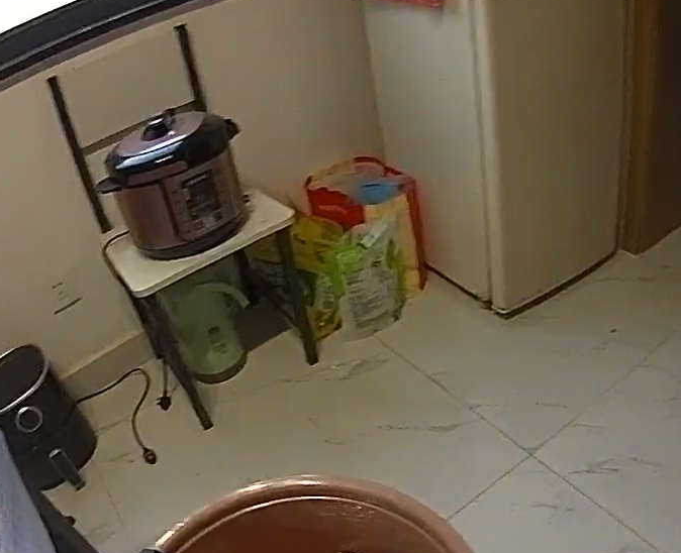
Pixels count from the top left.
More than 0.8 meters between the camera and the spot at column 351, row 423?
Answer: yes
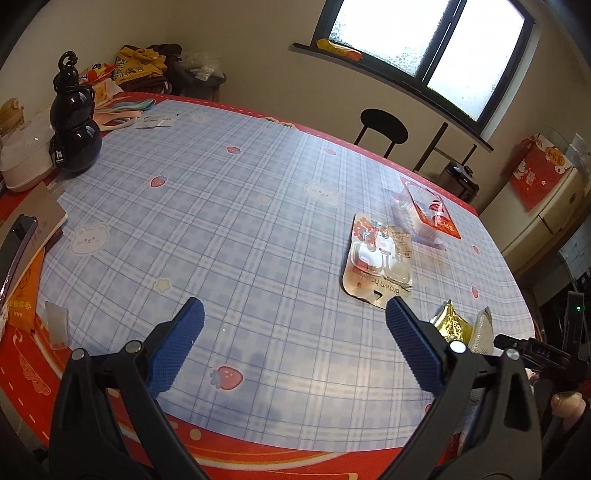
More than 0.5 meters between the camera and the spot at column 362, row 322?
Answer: no
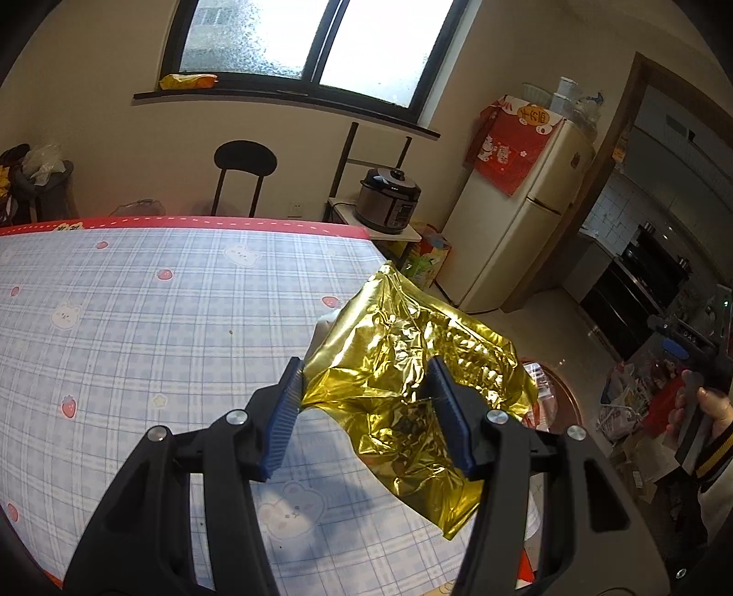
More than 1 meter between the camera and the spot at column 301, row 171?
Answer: yes
